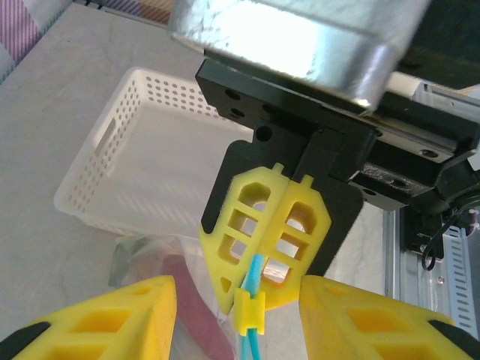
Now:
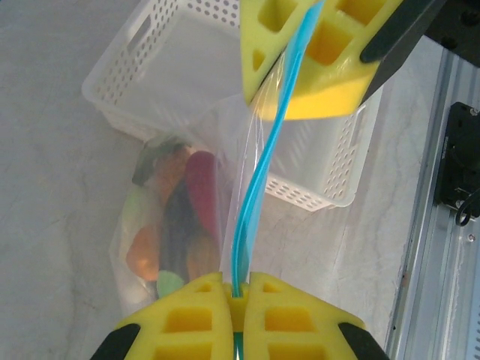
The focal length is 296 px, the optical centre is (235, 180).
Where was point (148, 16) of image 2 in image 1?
[113, 118]
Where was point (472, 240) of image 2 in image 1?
[442, 282]
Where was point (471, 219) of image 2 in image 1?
[437, 261]
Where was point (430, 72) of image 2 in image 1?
hidden
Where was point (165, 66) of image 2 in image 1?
[133, 157]
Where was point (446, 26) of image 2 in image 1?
moved
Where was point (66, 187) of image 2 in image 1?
[45, 293]
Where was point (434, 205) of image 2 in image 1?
[401, 252]
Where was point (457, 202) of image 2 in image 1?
[421, 247]
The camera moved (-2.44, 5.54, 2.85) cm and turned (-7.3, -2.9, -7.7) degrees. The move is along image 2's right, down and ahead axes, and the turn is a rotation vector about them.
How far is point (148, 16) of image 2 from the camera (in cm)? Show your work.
Same point in image 1: (113, 118)
Lens distortion: small
Corrected for the turn = (113, 118) rotated by (7.3, 2.9, 7.7) degrees = (138, 64)
Shift in y = 64 - 16 = 48 px
Pixels from centre = 64 - 180 = -116 px
Depth = (focal length × move down - pixels from centre × move ahead) / shift = (296 × 5.54 - (-116) × 2.85) / 48 = (1639.84 - (-330.6)) / 48 = 1970.44 / 48 = 41.1 cm
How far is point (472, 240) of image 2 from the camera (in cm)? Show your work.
Same point in image 1: (442, 282)
Lens distortion: small
Corrected for the turn = (442, 282) rotated by (7.3, 2.9, 7.7) degrees = (443, 272)
Shift in y = 272 - 240 = 32 px
Pixels from centre = 272 - 180 = 92 px
Depth = (focal length × move down - pixels from centre × move ahead) / shift = (296 × 5.54 - 92 × 2.85) / 32 = (1639.84 - 262.2) / 32 = 1377.64 / 32 = 43.1 cm
